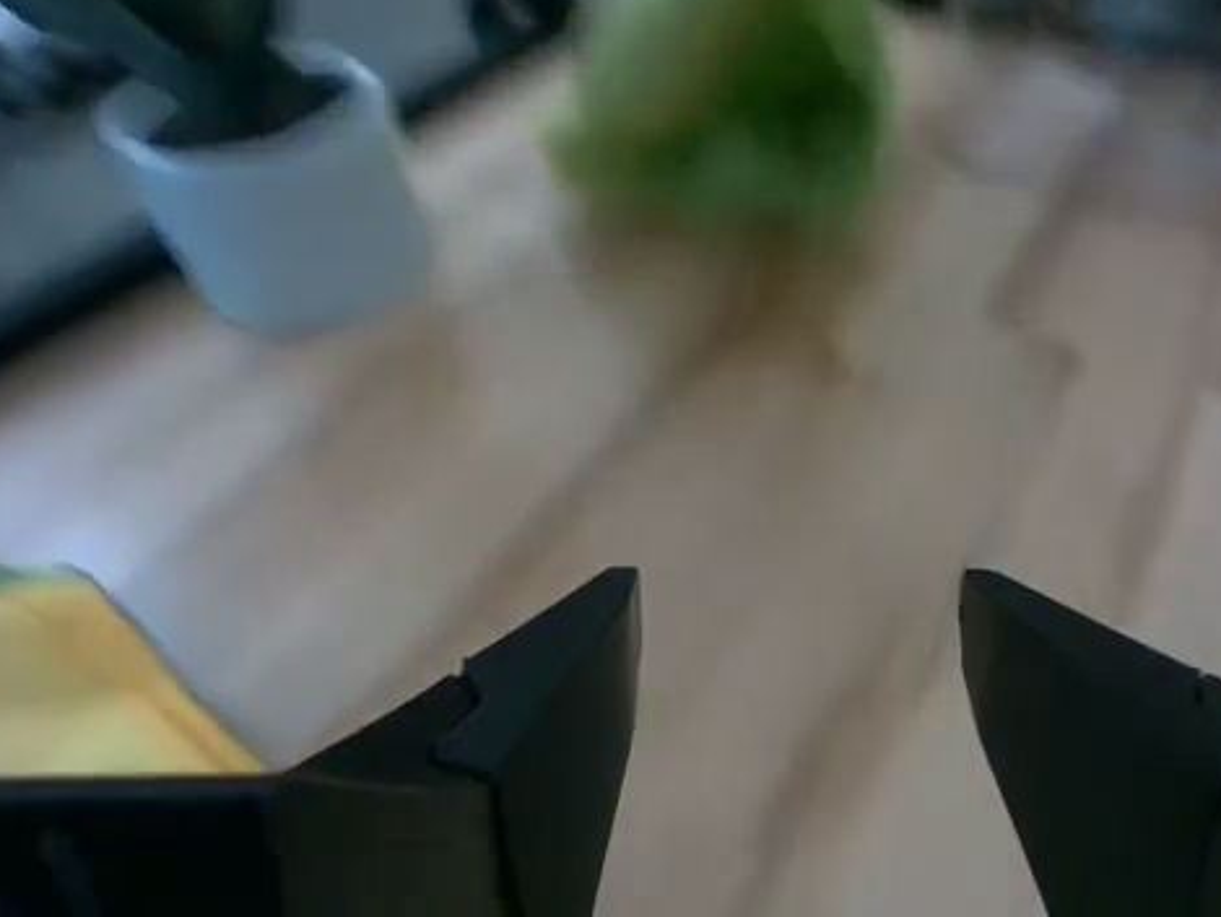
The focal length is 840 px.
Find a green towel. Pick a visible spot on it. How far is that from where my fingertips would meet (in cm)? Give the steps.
Where the fingertips would meet: at (802, 604), depth: about 11.0 cm
Green towel: at (720, 125), depth: about 35.5 cm
Ahead = object depth - fingertip depth = 35.5 - 11.0 = 24.5 cm
Right of the fingertips: about -1.2 cm
Down from the fingertips: about -15.9 cm
Distance = sqrt(ahead^2 + right^2 + down^2) = sqrt(24.5^2 + (-1.2)^2 + (-15.9)^2) = 29.2 cm
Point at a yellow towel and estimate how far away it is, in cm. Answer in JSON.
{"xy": [32, 692], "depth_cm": 19.8}
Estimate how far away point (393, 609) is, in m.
0.253
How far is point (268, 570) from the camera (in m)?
0.264
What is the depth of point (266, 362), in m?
0.332
